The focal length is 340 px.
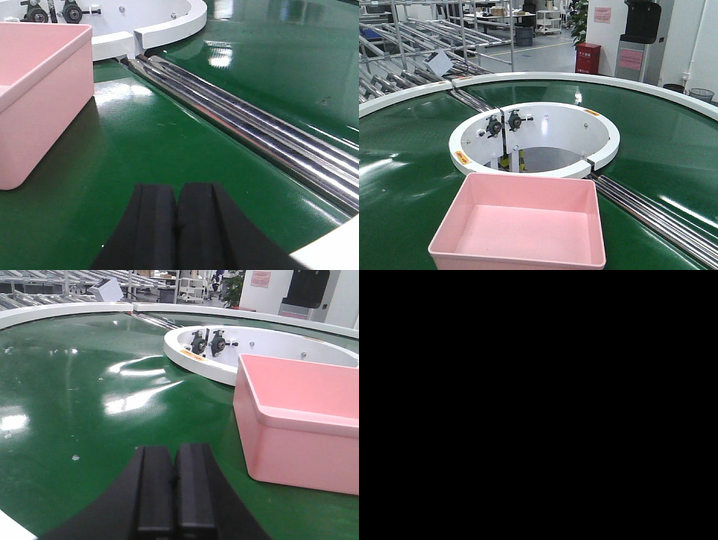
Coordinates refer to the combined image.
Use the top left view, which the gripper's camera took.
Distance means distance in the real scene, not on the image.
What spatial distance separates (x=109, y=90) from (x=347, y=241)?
1.218 ft

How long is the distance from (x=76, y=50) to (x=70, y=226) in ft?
0.720

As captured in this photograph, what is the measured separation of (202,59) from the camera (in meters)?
0.623

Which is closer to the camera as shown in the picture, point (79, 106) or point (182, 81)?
point (79, 106)

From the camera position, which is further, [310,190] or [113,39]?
[113,39]

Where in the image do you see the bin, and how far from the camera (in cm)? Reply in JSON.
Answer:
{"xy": [13, 108], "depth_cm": 30.0}

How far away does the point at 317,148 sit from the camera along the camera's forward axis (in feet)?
1.268

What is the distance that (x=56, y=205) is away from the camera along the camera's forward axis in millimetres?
314

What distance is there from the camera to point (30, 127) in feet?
1.096

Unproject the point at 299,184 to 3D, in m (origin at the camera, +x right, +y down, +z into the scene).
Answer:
(0.119, 0.049, 0.339)

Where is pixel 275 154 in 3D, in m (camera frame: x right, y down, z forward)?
(0.106, 0.022, 0.375)

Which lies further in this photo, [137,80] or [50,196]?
[137,80]

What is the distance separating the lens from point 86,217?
0.301 m

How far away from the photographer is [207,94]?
49.6 centimetres

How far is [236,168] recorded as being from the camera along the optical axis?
1.167 ft

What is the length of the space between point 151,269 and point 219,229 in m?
0.024

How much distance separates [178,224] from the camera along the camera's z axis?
0.096 metres

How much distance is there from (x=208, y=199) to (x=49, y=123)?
306 millimetres
